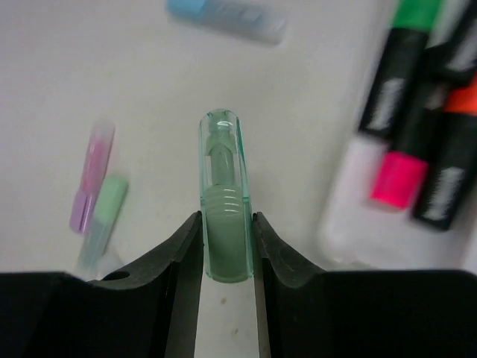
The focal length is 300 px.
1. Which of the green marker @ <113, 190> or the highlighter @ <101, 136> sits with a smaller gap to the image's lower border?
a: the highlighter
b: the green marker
b
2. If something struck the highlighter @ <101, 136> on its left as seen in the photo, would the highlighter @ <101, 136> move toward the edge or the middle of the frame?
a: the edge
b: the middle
b
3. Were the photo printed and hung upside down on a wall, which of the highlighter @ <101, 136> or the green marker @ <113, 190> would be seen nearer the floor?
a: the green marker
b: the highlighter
b
